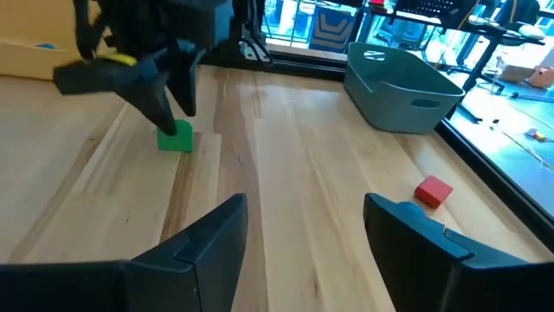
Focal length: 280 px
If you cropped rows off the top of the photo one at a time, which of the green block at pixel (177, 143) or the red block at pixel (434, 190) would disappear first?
the green block

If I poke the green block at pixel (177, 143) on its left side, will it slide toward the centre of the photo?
yes

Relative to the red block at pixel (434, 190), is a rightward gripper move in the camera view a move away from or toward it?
toward

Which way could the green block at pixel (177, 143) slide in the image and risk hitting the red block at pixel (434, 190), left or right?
right

